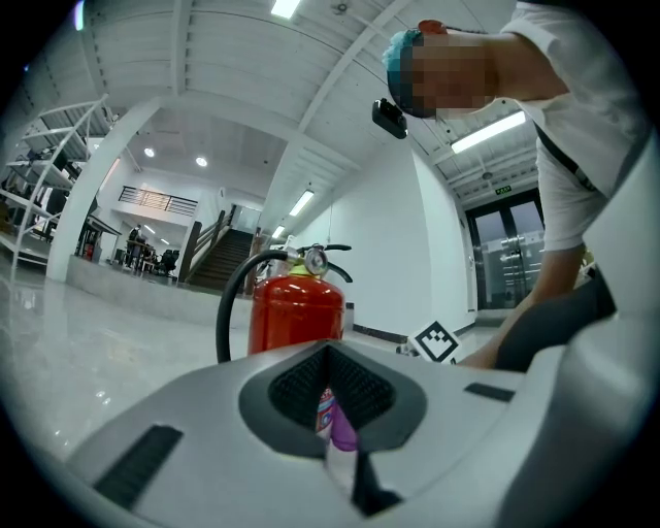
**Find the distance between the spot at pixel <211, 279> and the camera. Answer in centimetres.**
285.6 centimetres

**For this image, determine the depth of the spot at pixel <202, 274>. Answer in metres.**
2.832 metres

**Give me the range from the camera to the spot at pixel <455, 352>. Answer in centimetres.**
17.0 centimetres

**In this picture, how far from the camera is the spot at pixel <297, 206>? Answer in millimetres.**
3568 millimetres

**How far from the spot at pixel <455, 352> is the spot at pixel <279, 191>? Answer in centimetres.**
393.4 centimetres

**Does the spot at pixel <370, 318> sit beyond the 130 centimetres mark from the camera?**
yes

